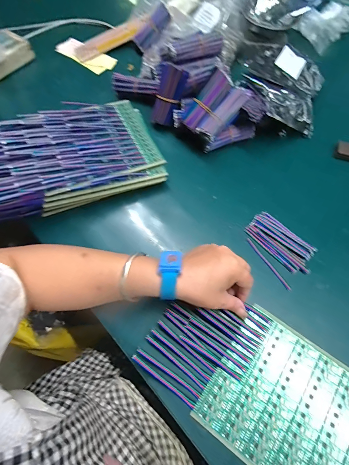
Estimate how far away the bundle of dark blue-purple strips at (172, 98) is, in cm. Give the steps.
Edges: (175, 65), (163, 126)
Real size ≈ 11.4 cm
Apparent size = √((175 − 163)² + (126 − 65)²) = 62 px
Focal length ≈ 250 px
Depth = focal length × real size ÷ apparent size = 250 × 11.4 ÷ 62 = 46.0 cm
